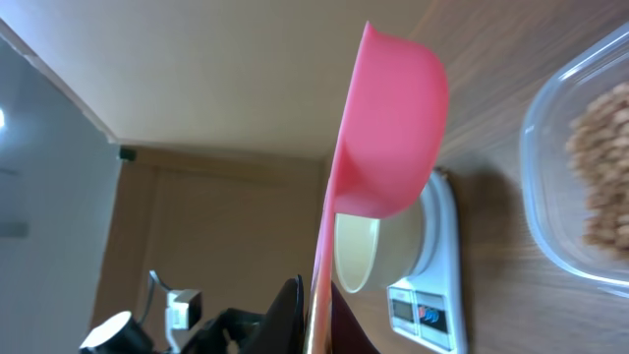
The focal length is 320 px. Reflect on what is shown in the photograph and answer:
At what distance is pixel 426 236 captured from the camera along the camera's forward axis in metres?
0.356

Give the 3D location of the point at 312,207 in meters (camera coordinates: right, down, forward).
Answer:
(0.003, 0.117, 1.192)

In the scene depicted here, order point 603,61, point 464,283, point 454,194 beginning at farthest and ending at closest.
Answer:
point 454,194 → point 464,283 → point 603,61

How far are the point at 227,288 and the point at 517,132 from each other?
1030mm

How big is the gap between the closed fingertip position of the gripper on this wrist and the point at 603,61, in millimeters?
181

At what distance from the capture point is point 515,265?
0.275 meters

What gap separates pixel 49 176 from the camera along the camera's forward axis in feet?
8.224

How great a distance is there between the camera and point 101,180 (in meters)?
2.545

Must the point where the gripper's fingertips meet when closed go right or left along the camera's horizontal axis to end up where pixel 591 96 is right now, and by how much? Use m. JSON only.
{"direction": "right", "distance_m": 0.151}

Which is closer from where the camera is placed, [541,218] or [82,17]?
[541,218]

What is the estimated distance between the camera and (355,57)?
0.626m

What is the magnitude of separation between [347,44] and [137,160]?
36.94 inches

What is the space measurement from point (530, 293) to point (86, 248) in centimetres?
294.2

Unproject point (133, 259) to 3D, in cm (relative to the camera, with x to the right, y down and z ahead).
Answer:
(-62.2, 28.8, 110.6)

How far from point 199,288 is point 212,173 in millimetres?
409

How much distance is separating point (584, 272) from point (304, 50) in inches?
22.49

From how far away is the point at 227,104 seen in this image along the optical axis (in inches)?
33.31

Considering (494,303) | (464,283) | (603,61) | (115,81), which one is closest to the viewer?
(603,61)

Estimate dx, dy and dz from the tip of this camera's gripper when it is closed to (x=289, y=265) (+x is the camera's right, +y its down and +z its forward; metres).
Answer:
(-0.077, 0.283, 1.037)

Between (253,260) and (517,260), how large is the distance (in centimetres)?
96.0

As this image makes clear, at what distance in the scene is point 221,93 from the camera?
798 mm

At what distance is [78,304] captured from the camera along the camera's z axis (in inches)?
93.16

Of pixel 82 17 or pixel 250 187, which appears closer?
pixel 82 17

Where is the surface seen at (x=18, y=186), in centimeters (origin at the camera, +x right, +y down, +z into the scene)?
(-229.4, 7.7, 246.9)

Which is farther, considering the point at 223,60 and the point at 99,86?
the point at 99,86

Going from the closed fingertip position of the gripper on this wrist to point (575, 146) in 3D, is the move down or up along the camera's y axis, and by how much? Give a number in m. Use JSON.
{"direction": "up", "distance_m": 0.052}

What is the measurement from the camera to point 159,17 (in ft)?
1.837
